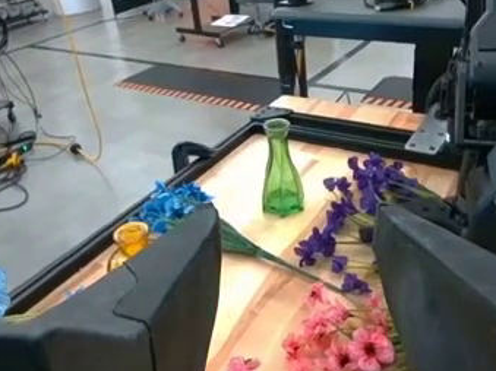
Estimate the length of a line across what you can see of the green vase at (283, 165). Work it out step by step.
True span ≈ 13.8 cm
Edge pixels: (283, 119), (283, 216)
Apparent span = 216 - 119 = 97 px
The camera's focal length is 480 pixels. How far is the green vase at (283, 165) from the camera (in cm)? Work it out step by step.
Depth = focal length · true span / apparent span = 480 · 13.8 / 97 = 68.3 cm
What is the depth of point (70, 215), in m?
2.261
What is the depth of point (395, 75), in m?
3.370
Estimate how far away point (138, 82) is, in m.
3.795
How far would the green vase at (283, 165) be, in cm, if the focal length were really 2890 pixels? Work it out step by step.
Depth = focal length · true span / apparent span = 2890 · 13.8 / 97 = 411.2 cm
